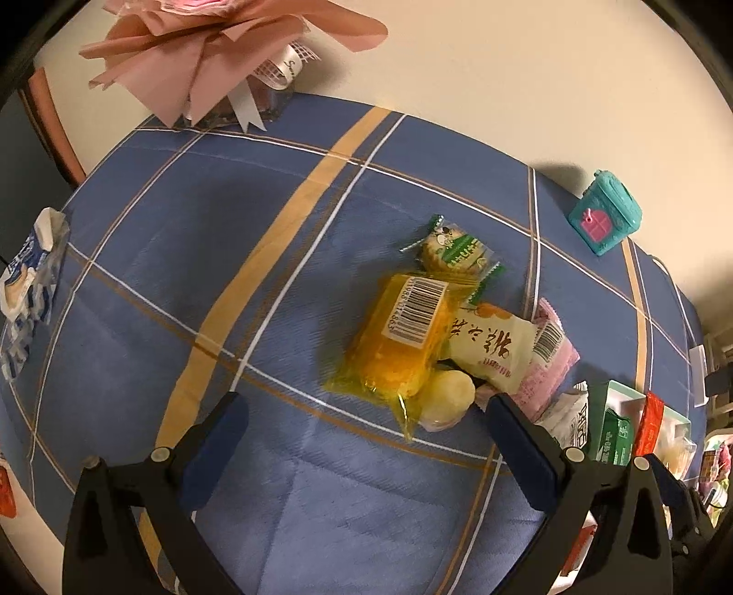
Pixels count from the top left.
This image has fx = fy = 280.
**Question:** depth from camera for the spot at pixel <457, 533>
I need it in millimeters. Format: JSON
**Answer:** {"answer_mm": 149}

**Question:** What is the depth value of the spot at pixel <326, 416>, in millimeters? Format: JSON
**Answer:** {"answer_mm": 175}

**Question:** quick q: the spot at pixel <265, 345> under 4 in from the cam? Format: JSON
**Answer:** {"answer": false}

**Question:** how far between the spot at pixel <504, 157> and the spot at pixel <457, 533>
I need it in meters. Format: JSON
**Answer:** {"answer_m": 0.432}

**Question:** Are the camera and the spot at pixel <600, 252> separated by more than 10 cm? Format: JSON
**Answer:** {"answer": true}

